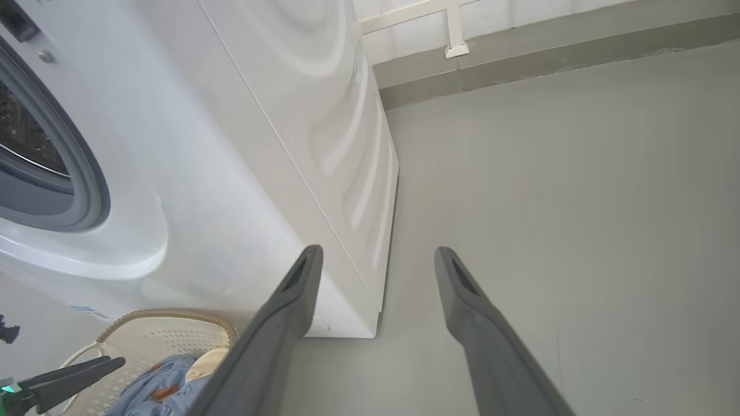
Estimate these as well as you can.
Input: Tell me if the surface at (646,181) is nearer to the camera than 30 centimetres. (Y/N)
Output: N
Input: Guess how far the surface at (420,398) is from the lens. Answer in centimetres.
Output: 31.0 centimetres
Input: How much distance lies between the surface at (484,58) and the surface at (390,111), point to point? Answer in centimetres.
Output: 24.2 centimetres
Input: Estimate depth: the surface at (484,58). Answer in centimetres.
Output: 63.9 centimetres
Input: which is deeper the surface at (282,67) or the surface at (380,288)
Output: The surface at (380,288)
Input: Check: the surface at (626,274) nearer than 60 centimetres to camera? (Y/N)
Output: Y
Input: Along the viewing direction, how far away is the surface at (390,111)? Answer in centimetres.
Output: 71.9 centimetres
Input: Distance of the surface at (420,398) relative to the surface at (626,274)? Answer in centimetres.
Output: 27.8 centimetres
